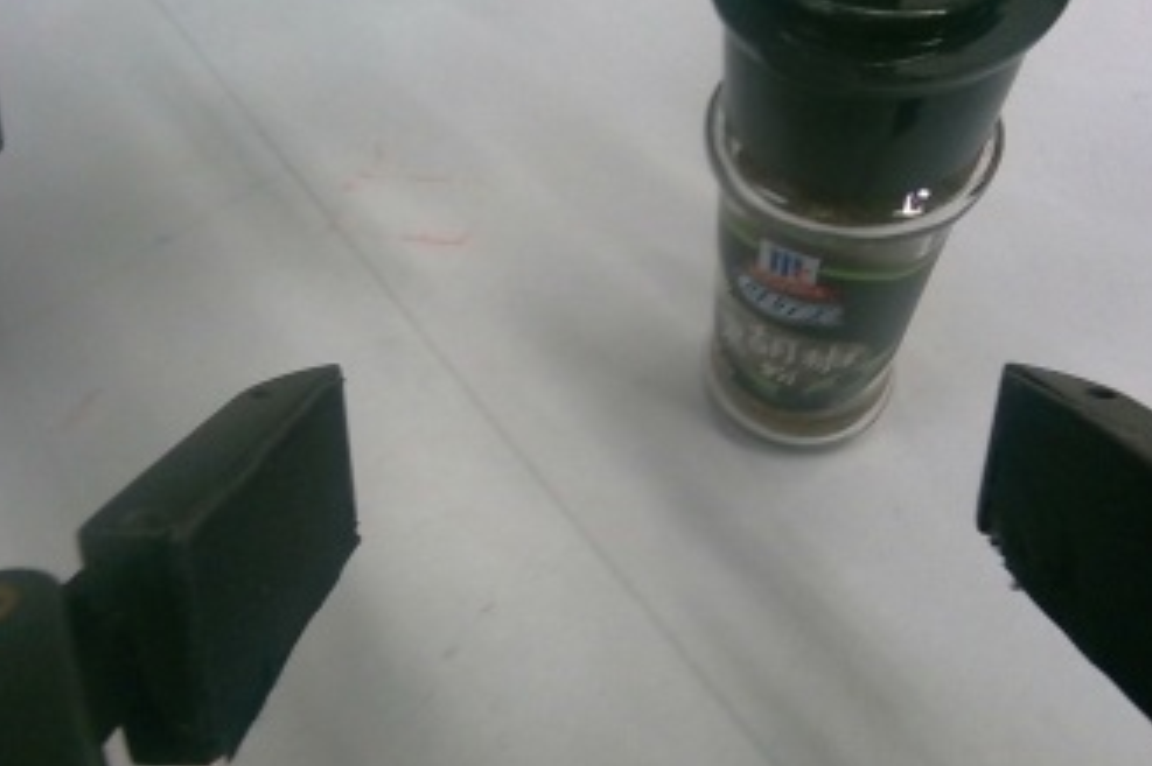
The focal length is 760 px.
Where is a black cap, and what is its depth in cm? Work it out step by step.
Location: (884, 29)
Opposite edges: (726, 73), (1013, 73)
Size in pixels = 1013 - 726 = 287 px
Real size ≈ 3.3 cm
Depth = focal length × real size / size in pixels = 760 × 3.3 / 287 = 8.7 cm
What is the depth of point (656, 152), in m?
0.219
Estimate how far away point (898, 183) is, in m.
0.098
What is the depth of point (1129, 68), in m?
0.216
